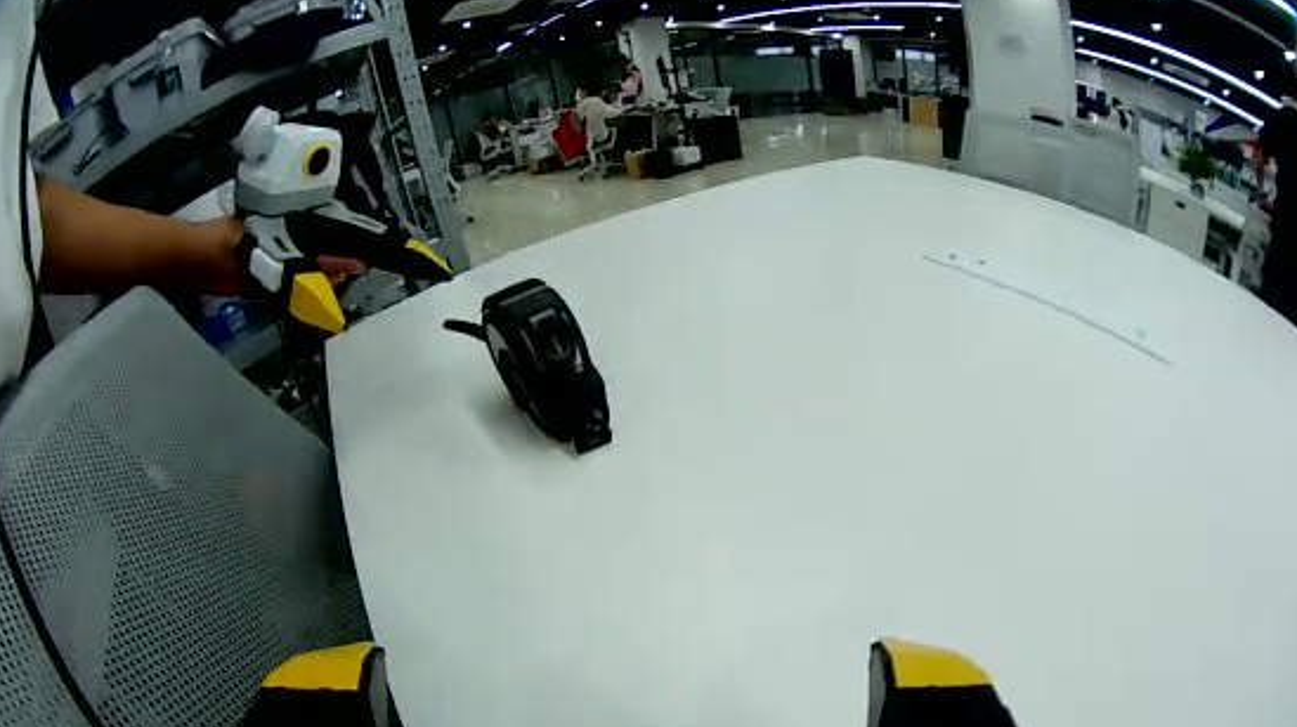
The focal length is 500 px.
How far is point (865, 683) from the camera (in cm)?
15.4
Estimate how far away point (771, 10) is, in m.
4.603
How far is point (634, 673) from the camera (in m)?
0.178
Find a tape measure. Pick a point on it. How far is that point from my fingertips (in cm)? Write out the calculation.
Where the fingertips would meet: at (645, 642), depth ~ 12.5 cm
Tape measure: at (546, 364), depth ~ 28.4 cm
Ahead = object depth - fingertip depth = 28.4 - 12.5 = 15.9 cm
Right of the fingertips ~ -5.2 cm
Down from the fingertips ~ -9.0 cm
Straight-line distance = sqrt(ahead**2 + right**2 + down**2) = sqrt(15.9**2 + (-5.2)**2 + (-9.0)**2) = 19.0 cm
